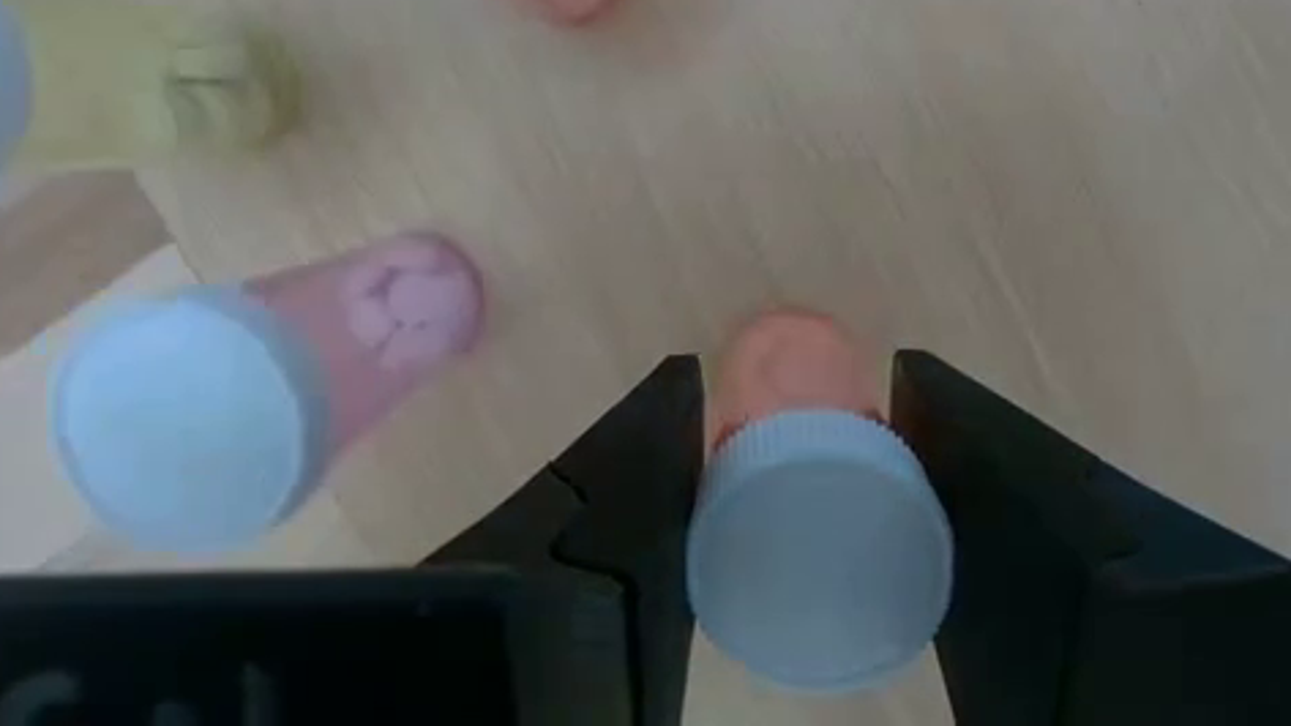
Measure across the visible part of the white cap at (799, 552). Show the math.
True span ~ 2.2 cm
Edge pixels: (689, 552), (951, 552)
Apparent span = 951 - 689 = 262 px
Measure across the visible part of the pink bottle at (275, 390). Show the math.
True span ~ 2.2 cm
Edge pixels: (249, 282), (302, 497)
Apparent span = sqrt((302 - 249)**2 + (497 - 282)**2) = 221 px
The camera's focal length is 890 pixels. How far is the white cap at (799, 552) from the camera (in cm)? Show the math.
Depth = focal length * true span / apparent span = 890 * 2.2 / 262 = 7.5 cm
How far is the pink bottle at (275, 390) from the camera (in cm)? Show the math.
Depth = focal length * true span / apparent span = 890 * 2.2 / 221 = 8.9 cm
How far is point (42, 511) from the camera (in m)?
0.203
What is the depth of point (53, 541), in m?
0.204
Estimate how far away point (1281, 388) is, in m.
0.134
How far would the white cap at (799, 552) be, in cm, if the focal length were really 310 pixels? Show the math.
Depth = focal length * true span / apparent span = 310 * 2.2 / 262 = 2.6 cm
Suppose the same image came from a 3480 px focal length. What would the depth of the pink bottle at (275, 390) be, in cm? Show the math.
Depth = focal length * true span / apparent span = 3480 * 2.2 / 221 = 34.6 cm
